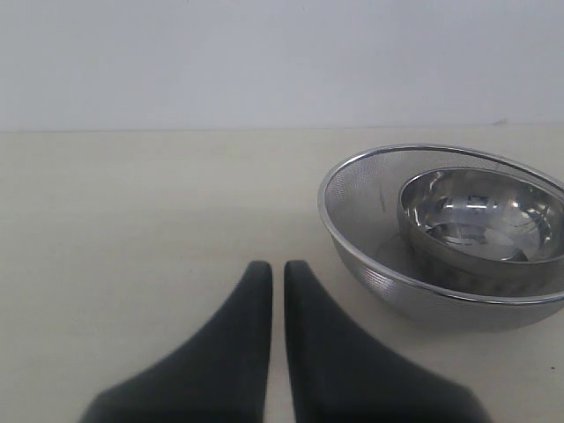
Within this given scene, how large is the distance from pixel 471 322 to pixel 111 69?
0.561 m

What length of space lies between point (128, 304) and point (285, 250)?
147 millimetres

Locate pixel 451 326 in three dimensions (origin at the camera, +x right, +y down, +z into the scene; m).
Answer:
(0.115, 0.091, 0.294)

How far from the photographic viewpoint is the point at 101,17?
58.6 centimetres

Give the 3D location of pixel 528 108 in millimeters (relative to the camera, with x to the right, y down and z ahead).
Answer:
(378, -126, 668)

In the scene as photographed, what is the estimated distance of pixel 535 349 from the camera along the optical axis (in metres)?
0.323

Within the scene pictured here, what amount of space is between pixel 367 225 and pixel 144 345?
22.8 cm

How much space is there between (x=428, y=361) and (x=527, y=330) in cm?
8.9

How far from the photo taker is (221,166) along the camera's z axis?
1.867 ft

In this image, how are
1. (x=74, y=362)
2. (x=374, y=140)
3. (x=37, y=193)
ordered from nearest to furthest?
(x=74, y=362) → (x=37, y=193) → (x=374, y=140)

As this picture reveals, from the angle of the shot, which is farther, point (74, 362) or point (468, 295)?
point (74, 362)

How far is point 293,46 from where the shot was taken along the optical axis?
24.07 inches

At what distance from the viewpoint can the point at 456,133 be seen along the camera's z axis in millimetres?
652

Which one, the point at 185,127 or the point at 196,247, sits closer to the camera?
the point at 196,247

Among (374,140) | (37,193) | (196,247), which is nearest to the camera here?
(196,247)

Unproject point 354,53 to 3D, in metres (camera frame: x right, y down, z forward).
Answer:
(0.106, -0.197, 0.618)

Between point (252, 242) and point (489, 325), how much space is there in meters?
0.223

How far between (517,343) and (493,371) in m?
0.037

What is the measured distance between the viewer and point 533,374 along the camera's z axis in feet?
1.000

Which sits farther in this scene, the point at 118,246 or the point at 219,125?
the point at 219,125

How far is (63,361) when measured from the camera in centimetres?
31.6

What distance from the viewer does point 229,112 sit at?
66.0 centimetres

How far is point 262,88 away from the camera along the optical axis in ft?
2.104
